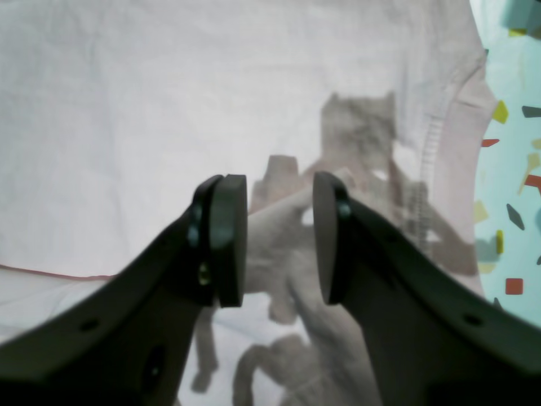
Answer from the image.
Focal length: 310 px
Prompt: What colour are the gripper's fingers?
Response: Black

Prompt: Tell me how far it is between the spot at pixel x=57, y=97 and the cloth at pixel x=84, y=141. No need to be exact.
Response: about 4 centimetres

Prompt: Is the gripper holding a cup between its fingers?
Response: No, there is nothing like a cup between the gripper's fingers.

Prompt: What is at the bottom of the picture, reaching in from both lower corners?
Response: Those are the two fingers of the gripper.

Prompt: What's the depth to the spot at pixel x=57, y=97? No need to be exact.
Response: about 21 centimetres

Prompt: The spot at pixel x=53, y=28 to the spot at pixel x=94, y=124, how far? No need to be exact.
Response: about 8 centimetres

